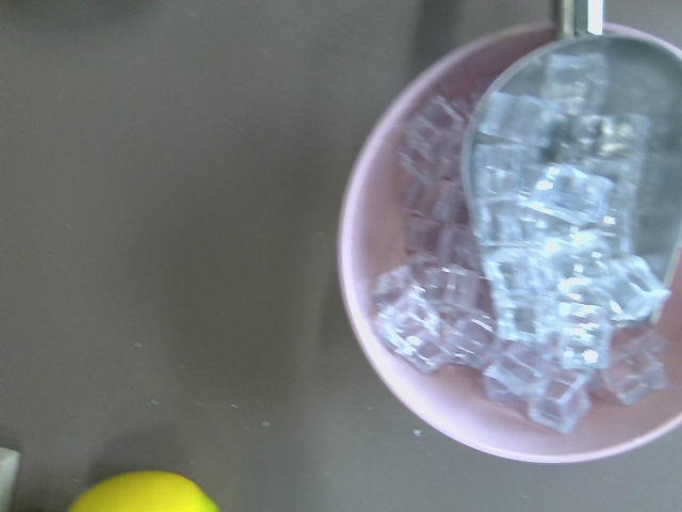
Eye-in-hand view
(1) So how far away from us is pixel (342, 113) in this picture (centimetres)? A rough figure will do. Digits only.
Solution: 32
(2) Which is nearer to the camera, would you say: pixel (529, 93) or pixel (174, 353)?
Solution: pixel (529, 93)
(3) Who's closer to the camera, pixel (522, 365) or pixel (211, 223)?
Solution: pixel (522, 365)
(4) How far is pixel (342, 113) from pixel (522, 365) (centimetres)? A rough figure will do. Digits only.
Solution: 18
(5) What's the z-distance of pixel (323, 78) from the camera (centimetres)? A rough figure will do. Digits only.
Solution: 31
(6) Can you measure pixel (211, 223) to pixel (174, 353) (centimetres)? A rough figure will do. Digits only.
Solution: 9
